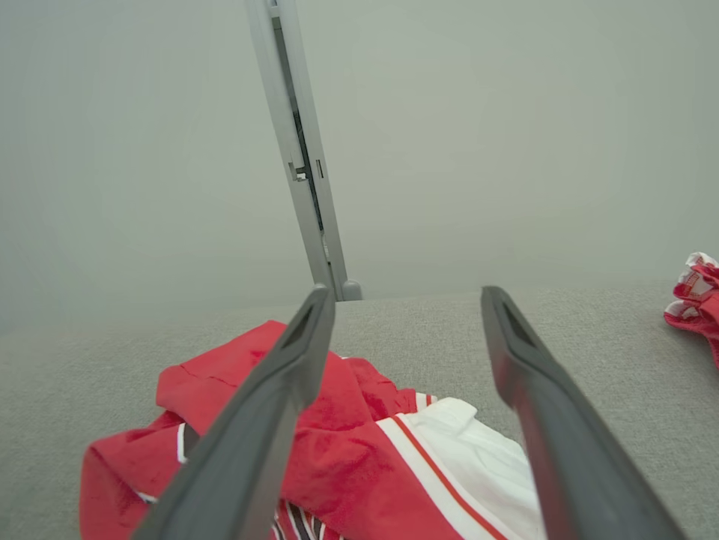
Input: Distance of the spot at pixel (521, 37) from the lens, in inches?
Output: The depth is 22.6 inches.
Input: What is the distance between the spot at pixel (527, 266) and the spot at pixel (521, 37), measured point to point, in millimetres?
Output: Around 416 millimetres.
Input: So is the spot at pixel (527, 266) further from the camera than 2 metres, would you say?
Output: nope
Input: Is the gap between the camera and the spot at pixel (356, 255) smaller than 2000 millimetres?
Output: yep
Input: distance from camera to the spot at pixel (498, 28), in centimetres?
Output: The camera is 57.5 centimetres from the spot at pixel (498, 28).
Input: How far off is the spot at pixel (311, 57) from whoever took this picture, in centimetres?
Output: Maybe 63.9 centimetres.
